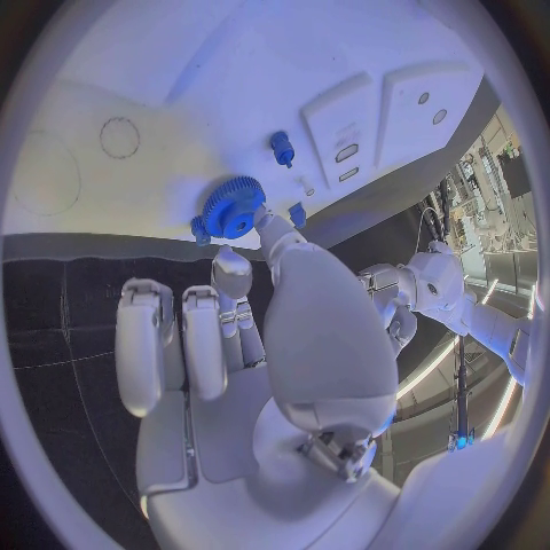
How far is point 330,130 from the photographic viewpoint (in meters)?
0.088

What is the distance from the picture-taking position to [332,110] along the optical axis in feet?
0.240

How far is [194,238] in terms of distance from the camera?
17.8 centimetres

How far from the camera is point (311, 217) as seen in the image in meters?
0.254

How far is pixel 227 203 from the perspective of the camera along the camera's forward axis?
11.9cm

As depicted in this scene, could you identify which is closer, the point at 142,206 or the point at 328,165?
the point at 142,206

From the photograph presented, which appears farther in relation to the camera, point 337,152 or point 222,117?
point 337,152

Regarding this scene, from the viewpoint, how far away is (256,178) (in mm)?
127

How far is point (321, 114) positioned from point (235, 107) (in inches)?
2.12

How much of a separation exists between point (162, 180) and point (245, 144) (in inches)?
2.45

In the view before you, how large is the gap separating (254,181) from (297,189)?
6.3 cm

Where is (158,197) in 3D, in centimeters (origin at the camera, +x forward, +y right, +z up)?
(9.6, -8.7, 4.8)

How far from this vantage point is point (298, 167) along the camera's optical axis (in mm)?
131

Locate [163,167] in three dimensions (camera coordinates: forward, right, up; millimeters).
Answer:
(77, -69, 56)

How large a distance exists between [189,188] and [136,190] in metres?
0.041

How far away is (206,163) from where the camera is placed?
92 millimetres

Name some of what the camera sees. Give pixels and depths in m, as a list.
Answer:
- gear [235,209]: 0.123 m

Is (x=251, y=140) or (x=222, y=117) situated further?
(x=251, y=140)
